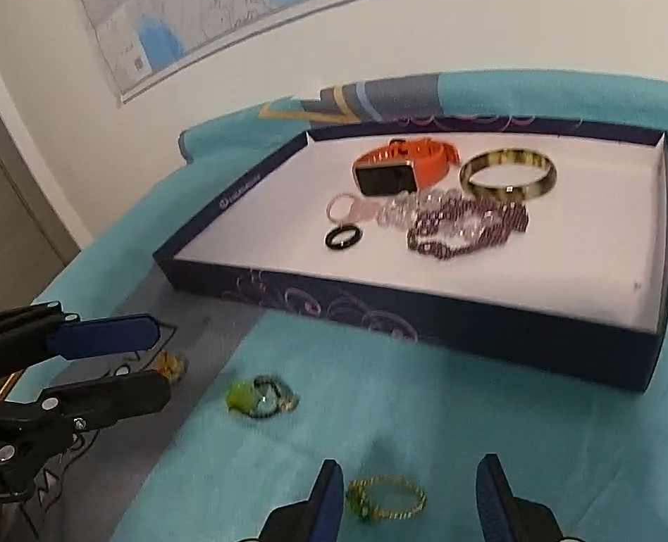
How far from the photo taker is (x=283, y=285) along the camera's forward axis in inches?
8.22

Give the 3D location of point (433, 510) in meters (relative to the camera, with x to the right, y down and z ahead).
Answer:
(0.030, 0.075, 0.118)

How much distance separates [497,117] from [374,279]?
15.5 centimetres

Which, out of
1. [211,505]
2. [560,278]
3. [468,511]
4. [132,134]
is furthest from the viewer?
[132,134]

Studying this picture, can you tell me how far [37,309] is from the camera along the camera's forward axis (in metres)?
0.199

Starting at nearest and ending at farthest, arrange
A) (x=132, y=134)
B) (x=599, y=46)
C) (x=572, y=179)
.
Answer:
(x=572, y=179) < (x=599, y=46) < (x=132, y=134)

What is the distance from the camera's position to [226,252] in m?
0.307

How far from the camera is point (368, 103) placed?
16.57 inches

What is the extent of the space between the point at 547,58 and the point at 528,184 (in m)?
0.167

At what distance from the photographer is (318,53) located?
43.7cm

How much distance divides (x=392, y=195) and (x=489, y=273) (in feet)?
0.350

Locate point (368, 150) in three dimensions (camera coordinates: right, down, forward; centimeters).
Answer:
(2.6, -10.1, 35.1)

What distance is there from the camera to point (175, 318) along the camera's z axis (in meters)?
0.273

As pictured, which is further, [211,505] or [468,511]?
[211,505]

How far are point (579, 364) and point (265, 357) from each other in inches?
5.61

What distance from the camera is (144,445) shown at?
0.193 m

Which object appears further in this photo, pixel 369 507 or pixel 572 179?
pixel 572 179

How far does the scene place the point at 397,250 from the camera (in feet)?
0.768

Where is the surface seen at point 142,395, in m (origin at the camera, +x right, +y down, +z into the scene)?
(-0.077, 0.044, 0.153)

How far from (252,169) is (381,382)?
0.241 metres

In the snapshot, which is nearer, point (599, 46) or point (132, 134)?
point (599, 46)

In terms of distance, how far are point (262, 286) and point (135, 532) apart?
135 millimetres

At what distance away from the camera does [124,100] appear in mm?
707
